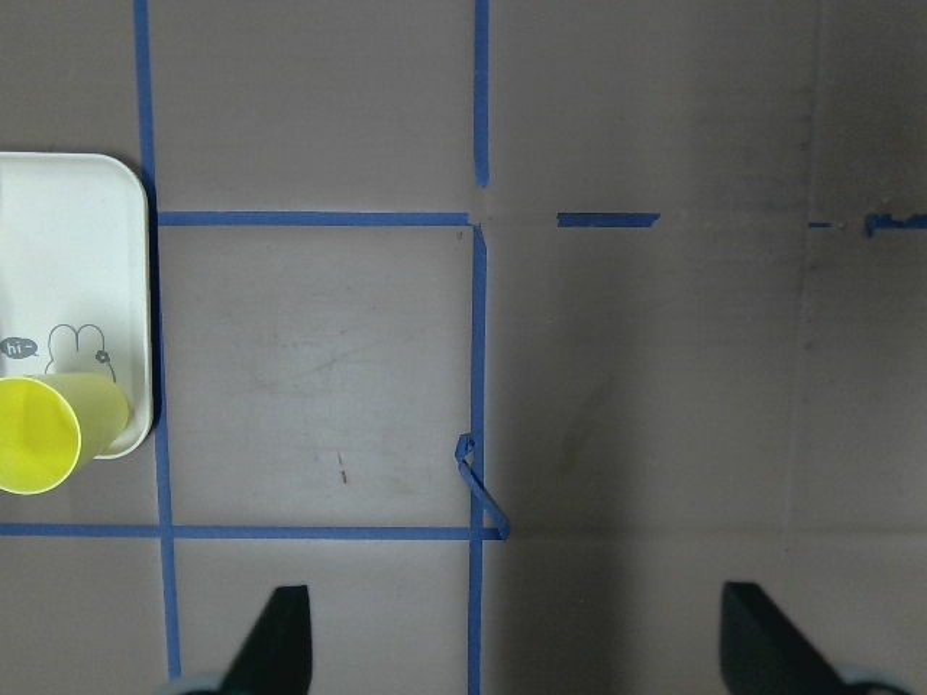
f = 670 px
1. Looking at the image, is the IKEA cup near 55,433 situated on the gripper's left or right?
Left
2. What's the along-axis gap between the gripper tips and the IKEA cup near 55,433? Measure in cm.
32 cm
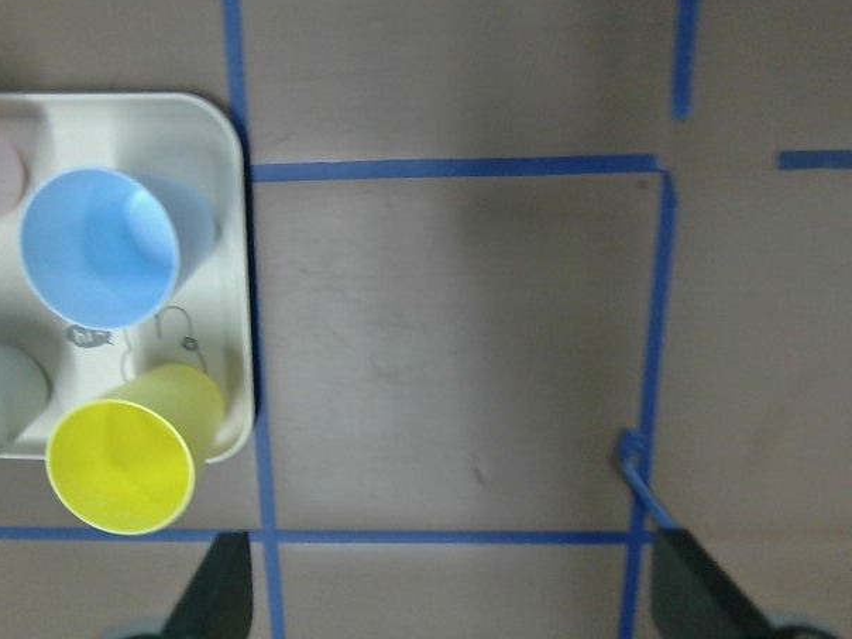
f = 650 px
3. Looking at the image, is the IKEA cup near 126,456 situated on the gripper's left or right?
Left
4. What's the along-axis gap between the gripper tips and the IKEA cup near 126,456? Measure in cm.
22 cm
